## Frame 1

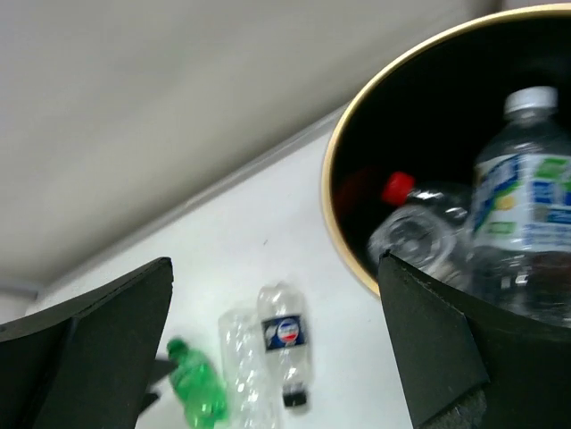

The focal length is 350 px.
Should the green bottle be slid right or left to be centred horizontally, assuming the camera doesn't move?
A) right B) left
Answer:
A
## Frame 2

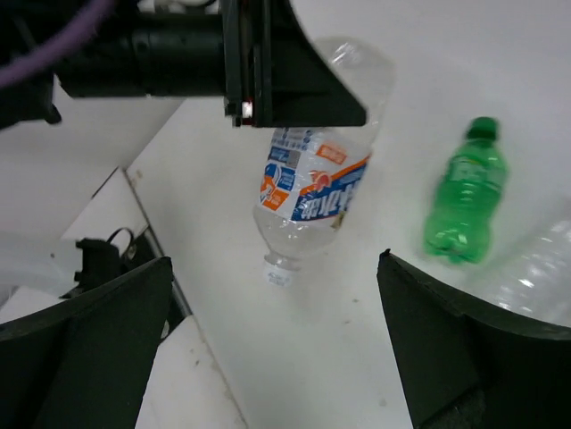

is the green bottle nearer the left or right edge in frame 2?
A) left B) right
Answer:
B
